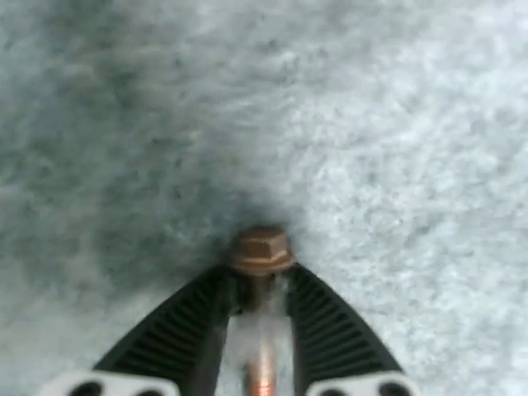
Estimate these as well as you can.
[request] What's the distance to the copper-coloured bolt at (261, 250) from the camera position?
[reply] ~11.2 centimeters.
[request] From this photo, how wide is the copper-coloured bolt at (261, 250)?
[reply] ~2.0 centimeters.
